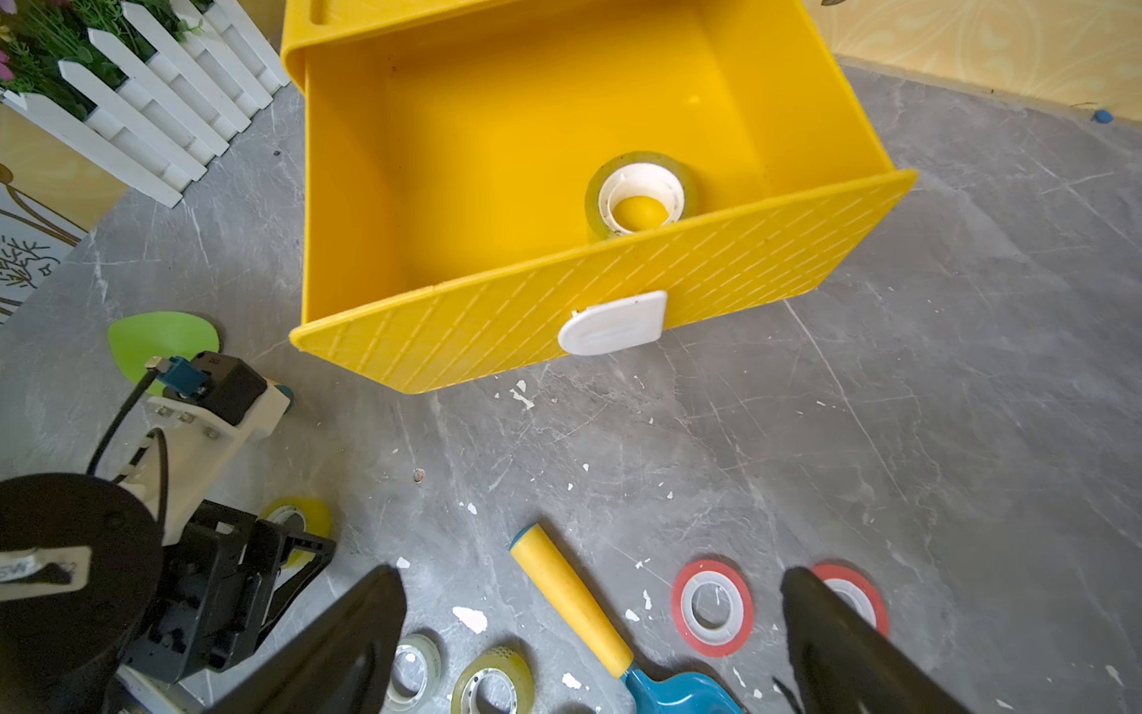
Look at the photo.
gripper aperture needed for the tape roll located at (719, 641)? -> 5.1 centimeters
